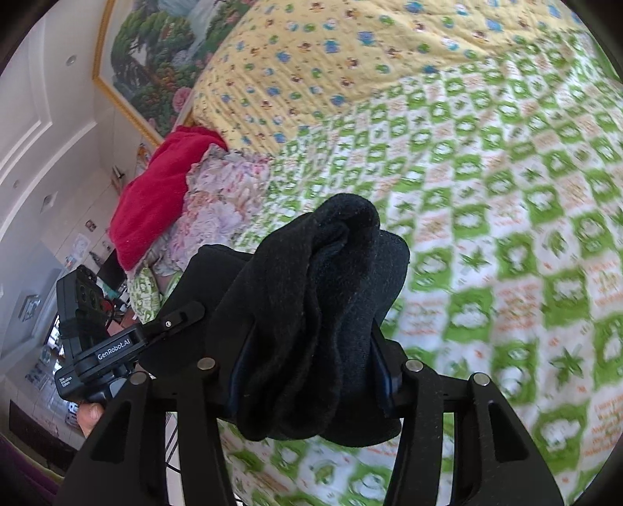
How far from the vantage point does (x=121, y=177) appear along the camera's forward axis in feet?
5.938

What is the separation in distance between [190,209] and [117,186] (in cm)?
242.4

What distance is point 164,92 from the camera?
0.838 metres

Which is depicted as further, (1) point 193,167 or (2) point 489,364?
(1) point 193,167

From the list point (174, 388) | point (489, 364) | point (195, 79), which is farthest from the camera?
point (195, 79)

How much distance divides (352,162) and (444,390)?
0.394 m

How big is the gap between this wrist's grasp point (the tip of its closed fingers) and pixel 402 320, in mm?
98

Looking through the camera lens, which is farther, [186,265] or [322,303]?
[186,265]

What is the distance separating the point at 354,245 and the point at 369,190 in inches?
10.06

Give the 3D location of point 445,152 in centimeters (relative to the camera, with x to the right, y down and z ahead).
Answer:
(18.5, -14.2, 26.6)

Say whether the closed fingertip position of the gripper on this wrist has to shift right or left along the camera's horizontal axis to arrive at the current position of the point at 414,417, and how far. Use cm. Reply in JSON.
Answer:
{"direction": "right", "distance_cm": 2.9}

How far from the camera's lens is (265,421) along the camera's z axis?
7.8cm

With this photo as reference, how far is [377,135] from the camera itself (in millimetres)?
379

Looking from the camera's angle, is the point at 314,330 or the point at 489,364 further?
the point at 489,364

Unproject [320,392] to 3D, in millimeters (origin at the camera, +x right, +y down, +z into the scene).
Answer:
(4, 51, 80)

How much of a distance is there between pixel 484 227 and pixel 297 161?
47.2 cm

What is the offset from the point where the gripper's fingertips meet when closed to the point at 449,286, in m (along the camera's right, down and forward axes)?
(0.115, -0.012, 0.046)

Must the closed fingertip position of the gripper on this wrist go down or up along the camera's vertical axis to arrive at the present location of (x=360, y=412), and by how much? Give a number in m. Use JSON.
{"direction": "down", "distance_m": 0.027}

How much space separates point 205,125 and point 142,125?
933 mm

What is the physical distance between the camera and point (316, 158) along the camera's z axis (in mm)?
501

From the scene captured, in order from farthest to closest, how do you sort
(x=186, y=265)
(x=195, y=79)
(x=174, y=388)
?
(x=195, y=79) > (x=186, y=265) > (x=174, y=388)

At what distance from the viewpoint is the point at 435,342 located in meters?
0.153

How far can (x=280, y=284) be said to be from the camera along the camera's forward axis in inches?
3.51

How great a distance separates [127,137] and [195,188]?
1.459 metres

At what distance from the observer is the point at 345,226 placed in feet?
0.330

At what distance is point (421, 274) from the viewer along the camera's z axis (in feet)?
0.655

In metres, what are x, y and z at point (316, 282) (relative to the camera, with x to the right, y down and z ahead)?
(0.003, 0.010, 0.094)
